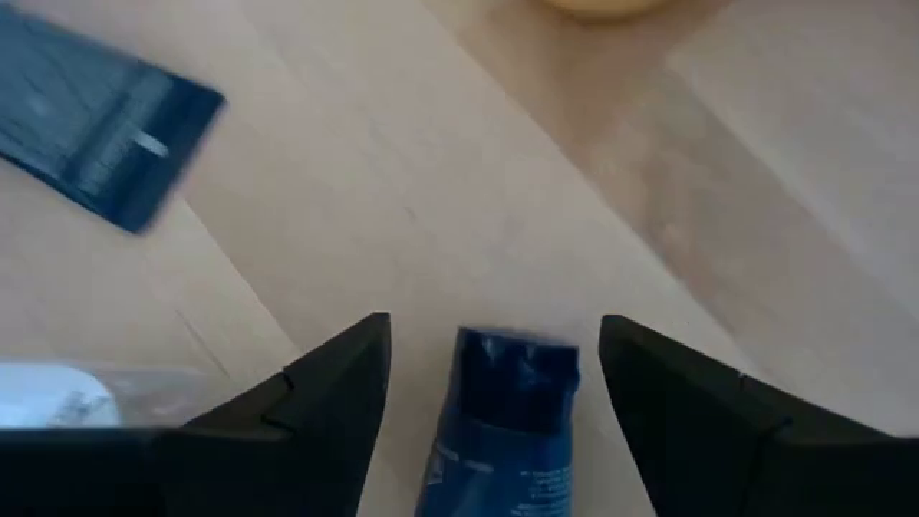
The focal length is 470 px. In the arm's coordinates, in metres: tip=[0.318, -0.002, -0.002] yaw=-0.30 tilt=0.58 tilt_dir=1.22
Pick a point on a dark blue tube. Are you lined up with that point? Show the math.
Dark blue tube: at (501, 417)
Spot straight below the gripper: (502, 334)
Error right in the picture ≈ -0.002 m
Error up in the picture ≈ -0.017 m
Picture right, in the arm's axes = (cos(yaw), sin(yaw)) = (cos(-0.30), sin(-0.30)) = (0.955, -0.296)
Picture up, in the arm's axes = (-sin(yaw), cos(yaw)) = (0.296, 0.955)
Move = error right · picture right + error up · picture up = -0.002 · (0.955, -0.296) + (-0.017) · (0.296, 0.955) = (-0.007, -0.016) m
Goal = tip + move = (0.318, -0.002) + (-0.007, -0.016) = (0.311, -0.018) m
Distance to move = √((-0.007)² + (-0.016)²) = 0.017 m
Lined up (within 0.02 m)? 0.017 < 0.02, so yes
